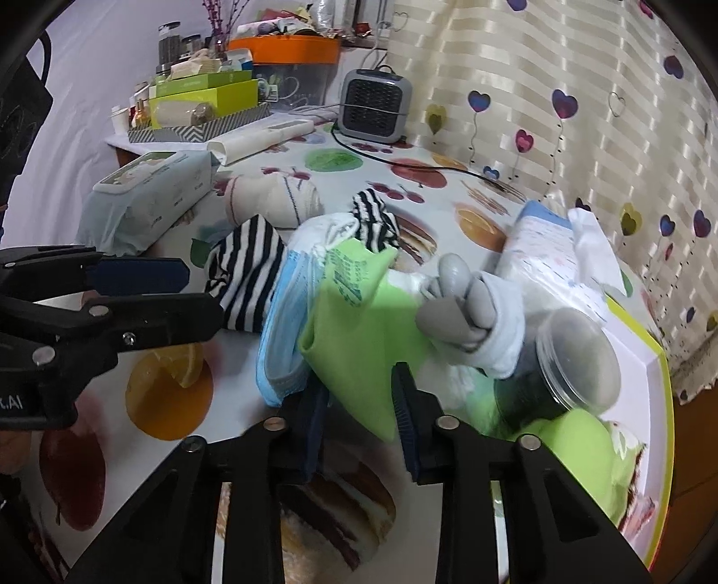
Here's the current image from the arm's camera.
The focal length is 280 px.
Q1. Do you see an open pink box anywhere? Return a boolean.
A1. false

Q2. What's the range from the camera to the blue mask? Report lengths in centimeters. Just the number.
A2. 12.1

